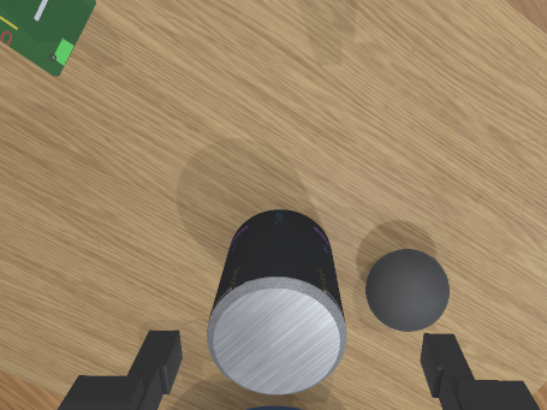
**From the tips of the fingers, how far forward along the approach axis is the ball at (408, 290)? Tell me briefly.**
Around 0.122 m forward.

**From the tips of the fingers, how far forward along the approach axis is the card at (15, 3)? Tell me briefly.**
Around 0.172 m forward.

**From the tips of the fingers, how far forward along the approach axis is the can at (278, 307)? Tell me briefly.**
Around 0.063 m forward.

**From the tips of the fingers, how far forward along the approach axis is the spot at (238, 172)? Tell me briefly.**
Around 0.173 m forward.

